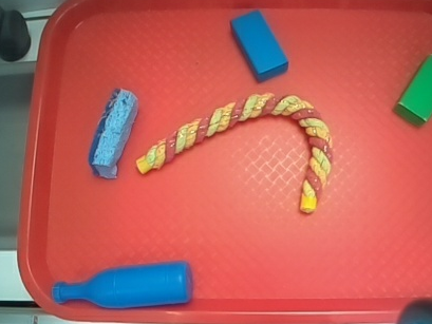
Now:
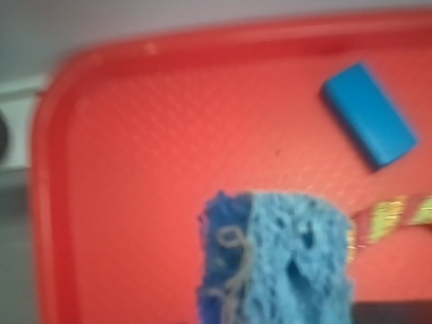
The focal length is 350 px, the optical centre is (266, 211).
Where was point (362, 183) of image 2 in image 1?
[250, 89]
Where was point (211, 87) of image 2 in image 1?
[161, 20]
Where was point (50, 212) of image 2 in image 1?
[46, 86]
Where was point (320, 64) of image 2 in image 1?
[234, 12]
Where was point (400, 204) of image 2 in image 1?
[267, 99]
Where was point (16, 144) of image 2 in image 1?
[33, 47]
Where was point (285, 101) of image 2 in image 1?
[207, 33]
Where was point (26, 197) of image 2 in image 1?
[34, 81]
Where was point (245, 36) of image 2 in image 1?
out of view
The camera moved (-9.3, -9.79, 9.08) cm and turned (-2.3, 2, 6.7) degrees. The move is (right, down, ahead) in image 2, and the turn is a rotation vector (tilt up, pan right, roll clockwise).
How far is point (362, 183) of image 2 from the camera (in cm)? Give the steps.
Same point in image 1: (250, 89)
Lens distortion: small
With the camera's turn undone = (250, 89) rotated by (2.3, -2, -6.7) degrees = (222, 76)
Parallax in x = 222 - 362 = -140 px
Pixels from centre = 222 - 266 = -44 px
Depth = (focal length * move right - pixels from centre * move ahead) / parallax = (350 * (-9.3) - (-44) * 9.08) / (-140) = (-3255 - (-399.52)) / (-140) = -2855.48 / (-140) = 20.4 cm
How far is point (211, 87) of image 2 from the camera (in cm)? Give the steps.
Same point in image 1: (161, 20)
Lens distortion: too large to triangulate
Depth: about 20.6 cm
